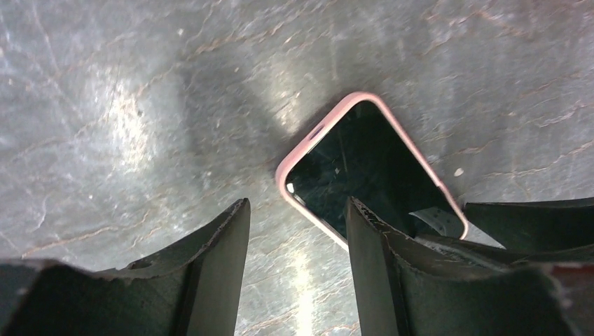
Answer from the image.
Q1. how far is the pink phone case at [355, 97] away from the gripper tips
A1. approx. 2.7 in

